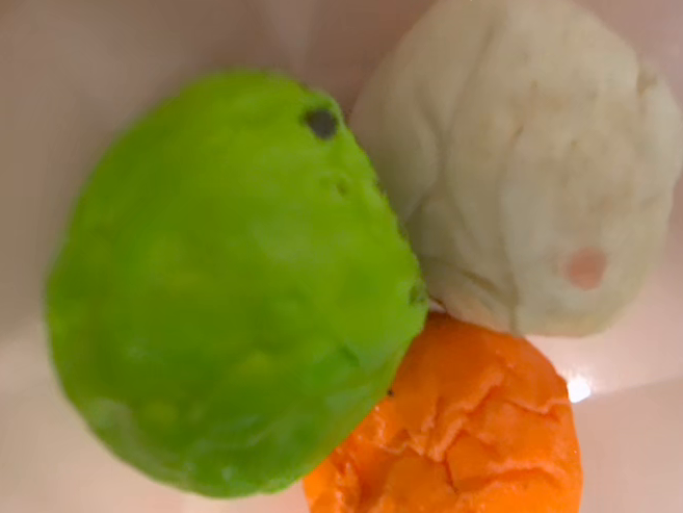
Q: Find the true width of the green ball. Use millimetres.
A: 59 millimeters
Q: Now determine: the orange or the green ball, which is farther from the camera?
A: the orange
